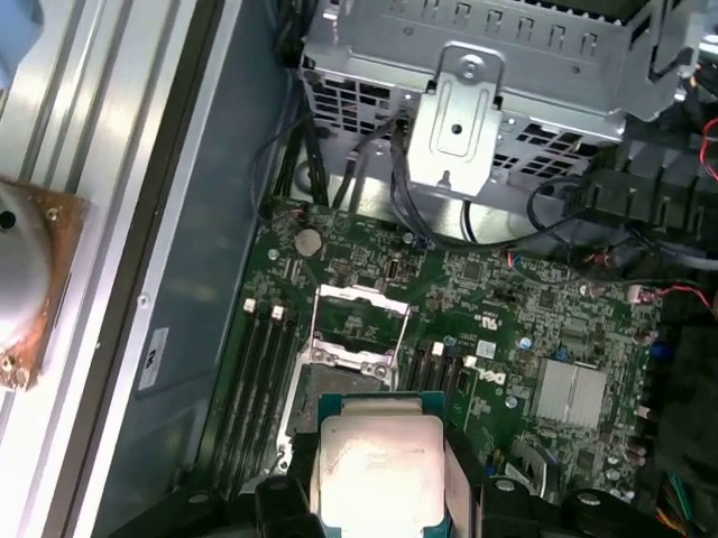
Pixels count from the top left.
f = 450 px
Distance (point (572, 278), point (368, 214)) (cm): 16.0
point (368, 214) camera distance (cm): 34.8
farther item, point (198, 52) vs point (687, 490): point (687, 490)
nearer item, point (580, 423) vs point (654, 90): point (654, 90)
point (580, 423) ↔ point (654, 90) distance (cm): 21.4
